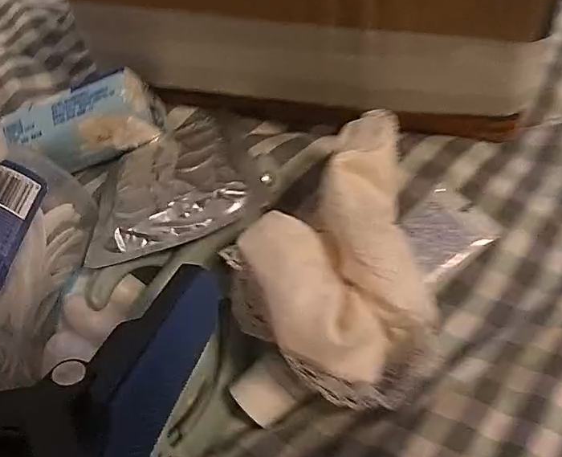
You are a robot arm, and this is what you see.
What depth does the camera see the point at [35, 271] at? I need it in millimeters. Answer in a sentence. Looking through the camera, the point at [35, 271] is about 168 mm away.
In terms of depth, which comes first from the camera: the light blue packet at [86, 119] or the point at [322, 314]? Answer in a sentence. Of the light blue packet at [86, 119] and the point at [322, 314], the one in front from the camera's view is the point at [322, 314].
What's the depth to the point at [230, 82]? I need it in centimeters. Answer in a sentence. The z-distance from the camera to the point at [230, 82] is 20.6 cm.
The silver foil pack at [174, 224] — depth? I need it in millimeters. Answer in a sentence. The silver foil pack at [174, 224] has a depth from the camera of 162 mm.
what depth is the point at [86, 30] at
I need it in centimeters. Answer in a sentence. From the viewpoint of this photo, the point at [86, 30] is 20.7 cm away.
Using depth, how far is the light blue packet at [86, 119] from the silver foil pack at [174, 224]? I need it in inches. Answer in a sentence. Measured point to point, the light blue packet at [86, 119] and the silver foil pack at [174, 224] are 2.4 in apart.
